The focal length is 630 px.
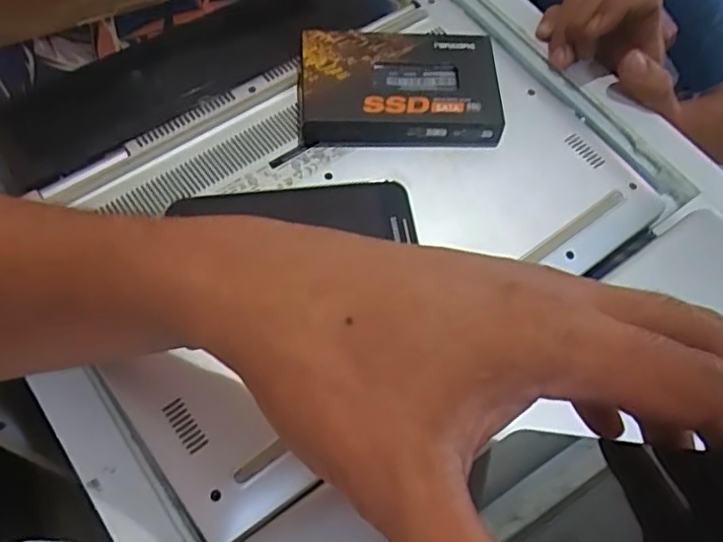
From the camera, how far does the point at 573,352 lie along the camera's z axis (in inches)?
6.14

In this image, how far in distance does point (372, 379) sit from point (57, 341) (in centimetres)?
13.4

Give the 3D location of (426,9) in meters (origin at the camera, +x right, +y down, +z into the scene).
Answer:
(0.043, -0.173, 0.419)

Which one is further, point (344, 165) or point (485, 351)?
point (344, 165)

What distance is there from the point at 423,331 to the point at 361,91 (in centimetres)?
23.6

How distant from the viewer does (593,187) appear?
0.361 m

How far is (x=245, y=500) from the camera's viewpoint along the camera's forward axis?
0.280m

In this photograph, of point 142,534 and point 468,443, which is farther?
point 142,534

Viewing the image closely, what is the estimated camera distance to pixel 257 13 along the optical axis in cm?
43.4

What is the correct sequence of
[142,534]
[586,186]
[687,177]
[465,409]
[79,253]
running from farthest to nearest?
[687,177]
[586,186]
[142,534]
[79,253]
[465,409]

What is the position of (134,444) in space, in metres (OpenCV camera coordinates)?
(-0.110, 0.085, 0.308)

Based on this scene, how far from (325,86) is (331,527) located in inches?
9.16

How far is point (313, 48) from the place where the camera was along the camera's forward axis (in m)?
0.366

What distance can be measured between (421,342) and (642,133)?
0.324 metres

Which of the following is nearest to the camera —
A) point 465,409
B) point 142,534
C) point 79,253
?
point 465,409

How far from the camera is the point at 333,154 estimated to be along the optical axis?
36.4 cm

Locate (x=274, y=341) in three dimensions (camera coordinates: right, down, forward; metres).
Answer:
(-0.023, 0.019, 0.168)

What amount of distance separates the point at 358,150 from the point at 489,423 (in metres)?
0.235

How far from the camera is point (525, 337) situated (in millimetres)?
156

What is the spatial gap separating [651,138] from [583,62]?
7.1cm

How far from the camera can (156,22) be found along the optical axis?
419mm

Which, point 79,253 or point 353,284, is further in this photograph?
point 79,253

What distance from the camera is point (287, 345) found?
0.166 metres
